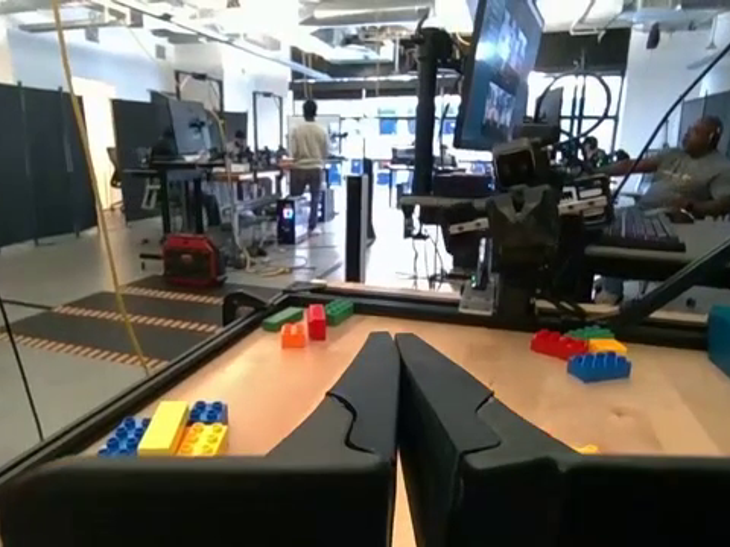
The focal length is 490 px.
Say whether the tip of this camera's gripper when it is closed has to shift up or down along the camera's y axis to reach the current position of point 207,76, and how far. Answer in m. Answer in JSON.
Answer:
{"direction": "up", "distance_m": 1.928}

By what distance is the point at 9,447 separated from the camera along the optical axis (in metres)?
1.818

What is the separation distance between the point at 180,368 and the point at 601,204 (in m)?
0.506

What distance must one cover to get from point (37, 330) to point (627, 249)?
10.676ft

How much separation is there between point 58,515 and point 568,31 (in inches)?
219.25

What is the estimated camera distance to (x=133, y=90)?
16.369 ft

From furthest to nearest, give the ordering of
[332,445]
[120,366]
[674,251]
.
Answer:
[120,366], [674,251], [332,445]

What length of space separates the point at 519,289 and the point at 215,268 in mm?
3454

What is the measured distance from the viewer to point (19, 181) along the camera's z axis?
15.718ft

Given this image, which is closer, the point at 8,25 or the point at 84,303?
the point at 84,303

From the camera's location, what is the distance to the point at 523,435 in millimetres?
64

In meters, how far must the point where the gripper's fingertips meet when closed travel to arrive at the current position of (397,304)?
0.695

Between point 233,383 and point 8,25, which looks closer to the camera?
point 233,383

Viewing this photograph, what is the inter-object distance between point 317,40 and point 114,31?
81.19 inches

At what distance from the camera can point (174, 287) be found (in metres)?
3.900

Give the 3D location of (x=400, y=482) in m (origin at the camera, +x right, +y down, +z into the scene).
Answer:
(0.028, 0.167, 0.393)

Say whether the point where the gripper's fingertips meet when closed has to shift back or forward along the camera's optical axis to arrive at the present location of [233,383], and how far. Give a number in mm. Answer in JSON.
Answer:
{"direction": "forward", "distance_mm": 443}

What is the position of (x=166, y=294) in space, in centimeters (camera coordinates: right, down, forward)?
(-154.3, 16.0, 376.1)

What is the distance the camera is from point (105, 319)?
3166mm

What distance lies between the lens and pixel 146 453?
36.5 centimetres

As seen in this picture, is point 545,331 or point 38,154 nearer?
point 545,331

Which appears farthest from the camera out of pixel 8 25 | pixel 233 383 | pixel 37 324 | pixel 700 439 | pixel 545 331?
pixel 8 25

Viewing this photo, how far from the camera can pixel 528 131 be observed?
62.7 centimetres

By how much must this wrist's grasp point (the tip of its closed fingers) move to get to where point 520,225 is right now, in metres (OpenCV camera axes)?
(0.159, -0.071, 0.419)

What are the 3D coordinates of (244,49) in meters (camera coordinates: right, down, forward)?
(-1.202, -2.227, 4.848)

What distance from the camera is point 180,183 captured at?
436.6 cm

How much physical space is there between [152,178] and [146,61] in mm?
1547
